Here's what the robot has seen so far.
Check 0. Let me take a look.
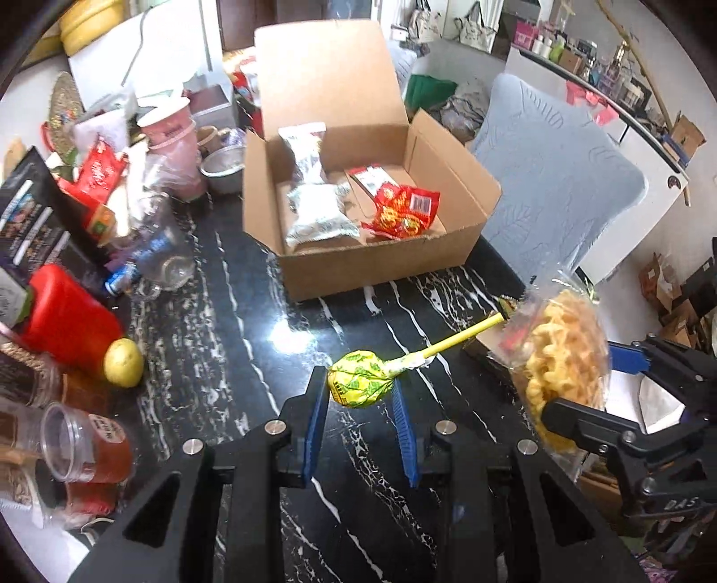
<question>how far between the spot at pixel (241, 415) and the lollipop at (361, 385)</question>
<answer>8.0 inches.</answer>
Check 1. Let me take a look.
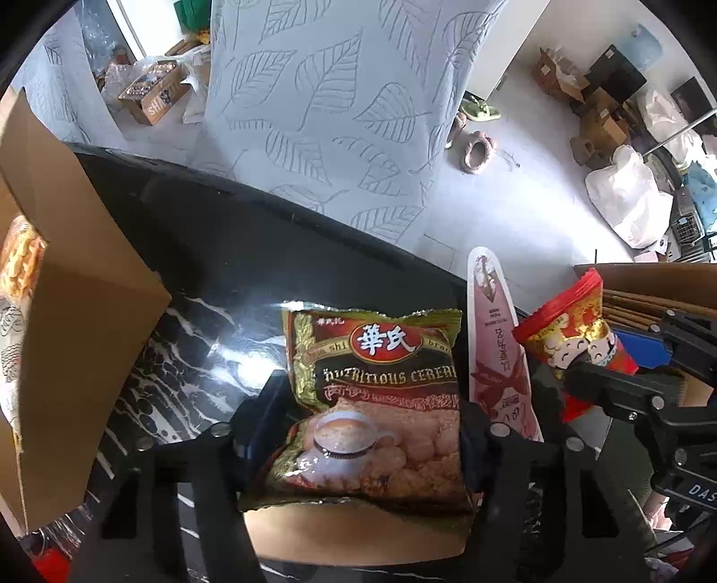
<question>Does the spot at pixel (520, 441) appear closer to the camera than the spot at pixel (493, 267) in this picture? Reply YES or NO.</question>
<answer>YES.</answer>
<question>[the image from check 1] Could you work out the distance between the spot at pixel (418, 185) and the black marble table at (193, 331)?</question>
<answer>14.7 inches.</answer>
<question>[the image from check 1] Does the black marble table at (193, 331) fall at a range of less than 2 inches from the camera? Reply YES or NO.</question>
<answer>NO.</answer>
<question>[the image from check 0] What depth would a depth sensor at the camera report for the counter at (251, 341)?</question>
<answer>11.3 inches.</answer>
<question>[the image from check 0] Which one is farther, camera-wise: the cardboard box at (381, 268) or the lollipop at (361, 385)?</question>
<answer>The cardboard box.</answer>
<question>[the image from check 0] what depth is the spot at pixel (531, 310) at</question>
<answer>4.8 inches.</answer>
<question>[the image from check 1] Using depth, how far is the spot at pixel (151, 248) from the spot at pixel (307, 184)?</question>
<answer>12.5 inches.</answer>
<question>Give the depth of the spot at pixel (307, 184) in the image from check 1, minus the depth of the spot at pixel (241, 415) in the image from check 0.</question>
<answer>6.1 inches.</answer>
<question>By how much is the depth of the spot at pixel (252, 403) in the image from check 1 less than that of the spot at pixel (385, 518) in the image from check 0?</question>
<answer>4.7 inches.</answer>
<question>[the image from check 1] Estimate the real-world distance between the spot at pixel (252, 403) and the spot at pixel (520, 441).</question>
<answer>3.5 inches.</answer>
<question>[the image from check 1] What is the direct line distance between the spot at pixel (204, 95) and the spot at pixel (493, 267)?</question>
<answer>56.5 inches.</answer>
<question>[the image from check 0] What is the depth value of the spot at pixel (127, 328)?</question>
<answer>11.0 inches.</answer>
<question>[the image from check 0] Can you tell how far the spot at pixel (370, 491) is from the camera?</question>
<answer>8.6 inches.</answer>
